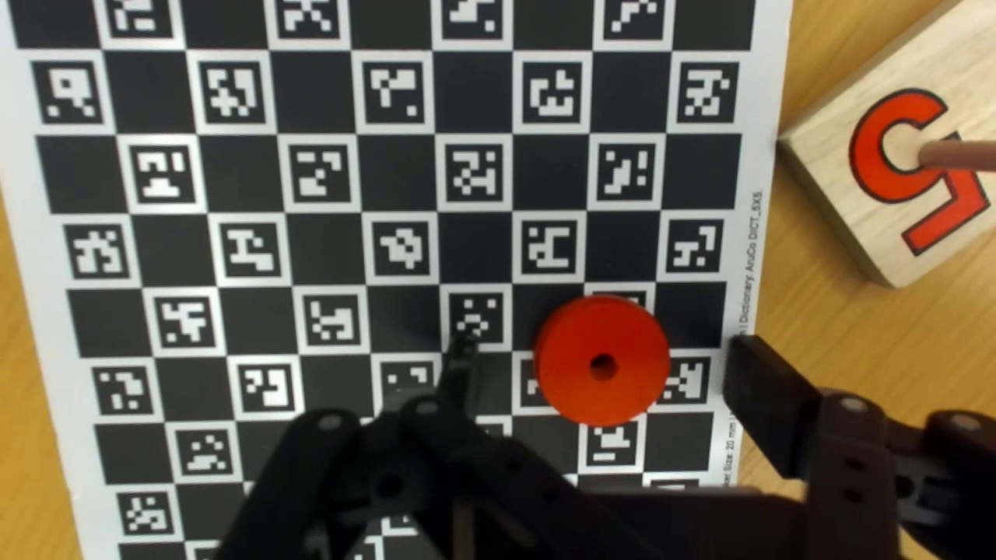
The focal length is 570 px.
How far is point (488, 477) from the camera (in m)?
0.09
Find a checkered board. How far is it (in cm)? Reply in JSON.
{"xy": [327, 181], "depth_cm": 14.9}
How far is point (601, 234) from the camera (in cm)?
15.5
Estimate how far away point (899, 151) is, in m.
0.14
